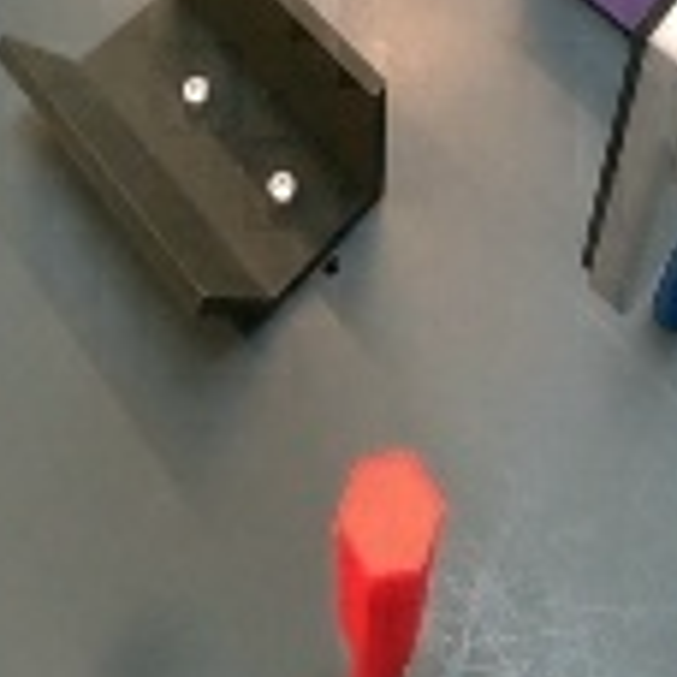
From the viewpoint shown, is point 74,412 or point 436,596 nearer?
point 436,596

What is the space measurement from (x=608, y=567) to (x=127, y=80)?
22.8 cm

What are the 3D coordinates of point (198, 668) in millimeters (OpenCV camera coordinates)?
(-42, 75, 291)

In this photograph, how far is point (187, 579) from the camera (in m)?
0.301

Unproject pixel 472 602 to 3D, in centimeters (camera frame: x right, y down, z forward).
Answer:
(4.2, 6.2, 29.6)

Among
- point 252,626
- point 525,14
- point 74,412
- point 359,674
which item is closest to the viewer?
point 359,674

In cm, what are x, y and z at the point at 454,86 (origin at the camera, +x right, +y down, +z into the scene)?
(4.8, -7.8, 37.5)

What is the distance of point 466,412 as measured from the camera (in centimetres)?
32.0

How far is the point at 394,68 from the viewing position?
0.379 m

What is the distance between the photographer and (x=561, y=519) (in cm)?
30.5

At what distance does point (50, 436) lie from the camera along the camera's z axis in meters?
0.320

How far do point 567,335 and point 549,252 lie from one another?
0.027 metres

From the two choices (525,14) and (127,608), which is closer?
(127,608)

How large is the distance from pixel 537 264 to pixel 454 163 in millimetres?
46

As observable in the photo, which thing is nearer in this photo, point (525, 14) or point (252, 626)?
point (252, 626)

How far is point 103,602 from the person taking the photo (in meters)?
0.299

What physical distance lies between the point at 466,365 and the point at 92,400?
0.427 feet

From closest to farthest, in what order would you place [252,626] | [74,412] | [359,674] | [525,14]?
[359,674], [252,626], [74,412], [525,14]

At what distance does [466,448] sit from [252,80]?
0.142m

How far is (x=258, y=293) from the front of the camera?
0.327m

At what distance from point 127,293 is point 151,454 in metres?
0.050

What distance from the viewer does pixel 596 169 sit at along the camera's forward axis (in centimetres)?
35.7

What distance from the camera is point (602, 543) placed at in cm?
30.1
